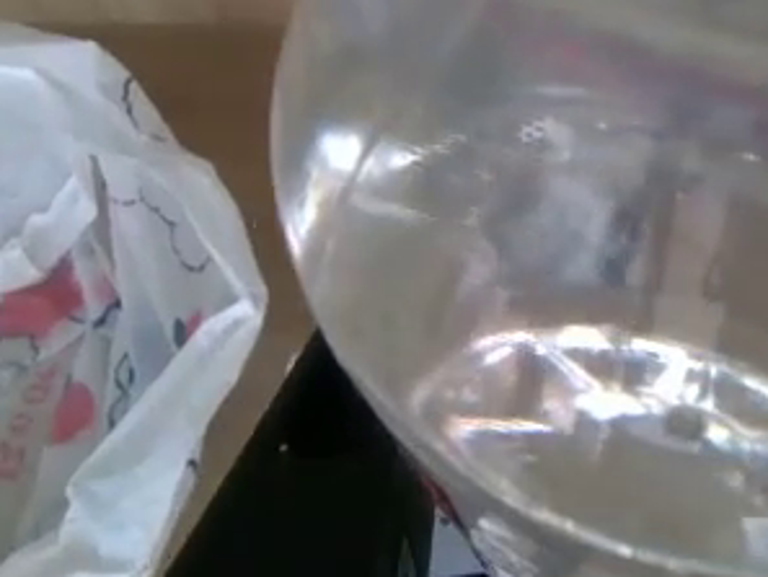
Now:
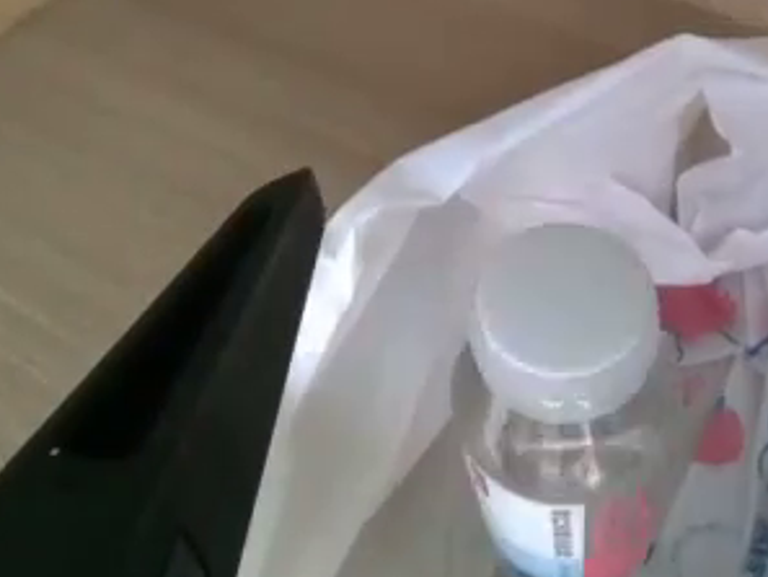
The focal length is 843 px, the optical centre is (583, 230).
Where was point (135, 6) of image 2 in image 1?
out of view
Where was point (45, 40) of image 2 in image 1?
out of view
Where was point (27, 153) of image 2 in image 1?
out of view
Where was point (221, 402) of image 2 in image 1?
on the gripper
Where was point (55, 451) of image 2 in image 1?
on the gripper
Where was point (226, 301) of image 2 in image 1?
on the gripper
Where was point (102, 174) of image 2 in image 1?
out of view
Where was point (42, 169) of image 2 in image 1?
out of view
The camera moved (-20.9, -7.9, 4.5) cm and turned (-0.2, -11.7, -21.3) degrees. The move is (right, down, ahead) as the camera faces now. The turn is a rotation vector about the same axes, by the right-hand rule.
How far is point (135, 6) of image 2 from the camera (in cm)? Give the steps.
Match in image 1: out of view, so can't triangulate
Estimated depth ≈ 51.6 cm
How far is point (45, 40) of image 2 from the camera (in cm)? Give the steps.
Match in image 1: out of view, so can't triangulate
Estimated depth ≈ 49.7 cm
